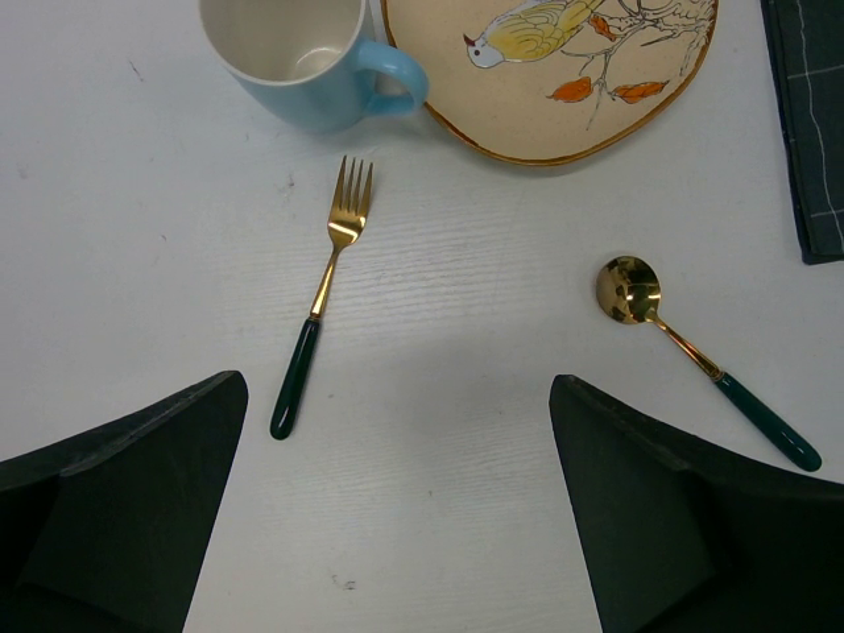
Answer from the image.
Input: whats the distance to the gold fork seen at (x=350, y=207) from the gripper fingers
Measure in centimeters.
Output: 21.4
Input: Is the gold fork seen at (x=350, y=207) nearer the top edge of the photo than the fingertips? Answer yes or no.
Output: yes
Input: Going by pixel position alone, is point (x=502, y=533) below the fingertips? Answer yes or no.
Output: yes
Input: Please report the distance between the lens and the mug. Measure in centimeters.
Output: 33.8
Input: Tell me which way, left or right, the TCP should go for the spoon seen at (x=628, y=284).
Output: right
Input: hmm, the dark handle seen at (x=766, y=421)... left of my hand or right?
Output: right
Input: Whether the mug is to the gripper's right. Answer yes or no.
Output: no
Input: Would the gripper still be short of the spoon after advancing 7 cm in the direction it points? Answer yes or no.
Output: yes
